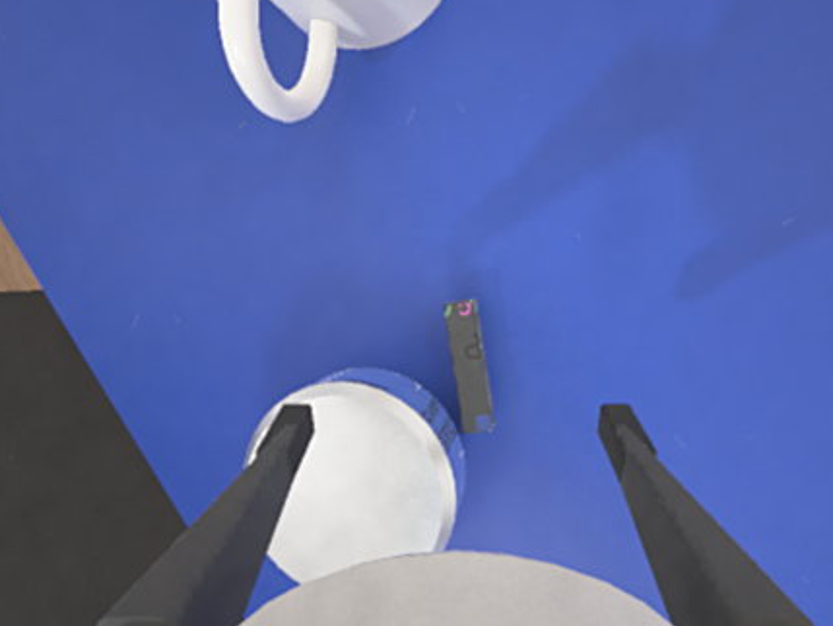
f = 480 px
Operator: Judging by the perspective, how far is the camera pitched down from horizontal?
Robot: ~75 deg
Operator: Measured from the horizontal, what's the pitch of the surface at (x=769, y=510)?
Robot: ~0 deg
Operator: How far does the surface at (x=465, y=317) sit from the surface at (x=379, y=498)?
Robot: ~74mm
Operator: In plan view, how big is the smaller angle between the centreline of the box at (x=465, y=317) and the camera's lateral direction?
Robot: ~81 deg
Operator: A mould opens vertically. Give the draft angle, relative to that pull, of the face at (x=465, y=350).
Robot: ~90 deg
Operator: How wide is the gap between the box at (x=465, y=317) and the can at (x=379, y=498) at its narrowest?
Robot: ~4mm
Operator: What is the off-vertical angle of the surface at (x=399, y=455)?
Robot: ~90 deg
